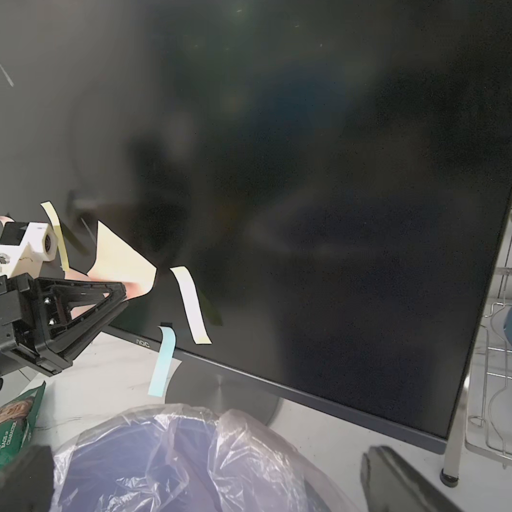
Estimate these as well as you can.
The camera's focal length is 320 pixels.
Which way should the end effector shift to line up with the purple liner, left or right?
Left

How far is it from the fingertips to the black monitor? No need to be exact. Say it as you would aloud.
Fifteen centimetres

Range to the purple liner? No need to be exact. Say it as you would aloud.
Twenty-two centimetres

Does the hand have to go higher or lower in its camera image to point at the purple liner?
Down

